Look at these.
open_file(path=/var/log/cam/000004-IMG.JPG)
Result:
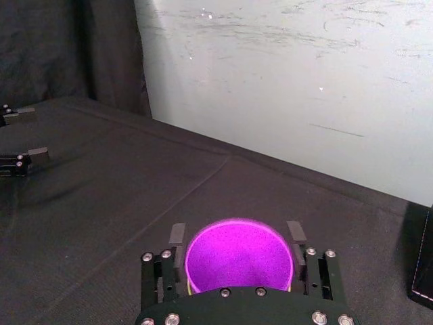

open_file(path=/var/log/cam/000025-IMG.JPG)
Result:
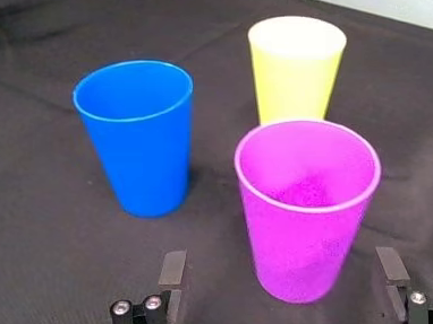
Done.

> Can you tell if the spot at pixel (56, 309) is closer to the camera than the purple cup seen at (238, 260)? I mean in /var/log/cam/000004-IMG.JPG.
No
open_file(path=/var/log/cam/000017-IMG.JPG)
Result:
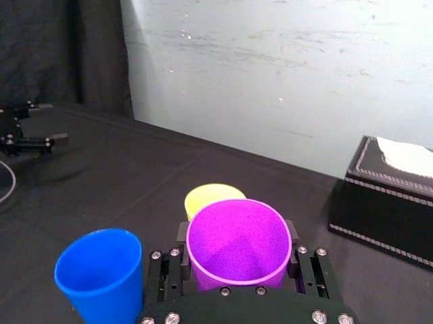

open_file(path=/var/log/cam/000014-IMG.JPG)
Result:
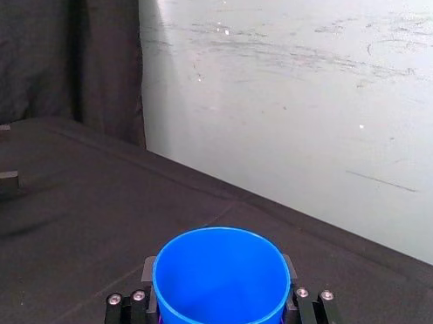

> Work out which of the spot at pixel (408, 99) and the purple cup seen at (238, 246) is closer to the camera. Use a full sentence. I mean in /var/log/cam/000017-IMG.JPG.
Of the spot at pixel (408, 99) and the purple cup seen at (238, 246), nearest the camera position is the purple cup seen at (238, 246).
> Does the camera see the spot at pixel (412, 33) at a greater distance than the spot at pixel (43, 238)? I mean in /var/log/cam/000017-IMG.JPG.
Yes
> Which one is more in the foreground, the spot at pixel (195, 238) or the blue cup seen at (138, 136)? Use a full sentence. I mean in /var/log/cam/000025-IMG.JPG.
When the spot at pixel (195, 238) and the blue cup seen at (138, 136) are compared by distance to the camera, the closer is the blue cup seen at (138, 136).
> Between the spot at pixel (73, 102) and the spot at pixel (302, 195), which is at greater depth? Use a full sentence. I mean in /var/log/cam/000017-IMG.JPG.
Between the spot at pixel (302, 195) and the spot at pixel (73, 102), the one that lies farther from the camera is the spot at pixel (73, 102).
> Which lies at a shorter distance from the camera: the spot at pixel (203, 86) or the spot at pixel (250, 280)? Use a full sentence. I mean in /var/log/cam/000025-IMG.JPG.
Of the two, the spot at pixel (203, 86) and the spot at pixel (250, 280), the one nearest the camera is the spot at pixel (250, 280).
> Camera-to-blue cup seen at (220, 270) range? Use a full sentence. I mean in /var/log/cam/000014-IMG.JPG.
Seen from the camera, the blue cup seen at (220, 270) lies at a depth of 183 mm.
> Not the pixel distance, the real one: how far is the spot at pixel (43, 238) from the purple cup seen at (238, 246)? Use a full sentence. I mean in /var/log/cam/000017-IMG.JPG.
In the real scene, the spot at pixel (43, 238) and the purple cup seen at (238, 246) are separated by 276 mm, point to point.
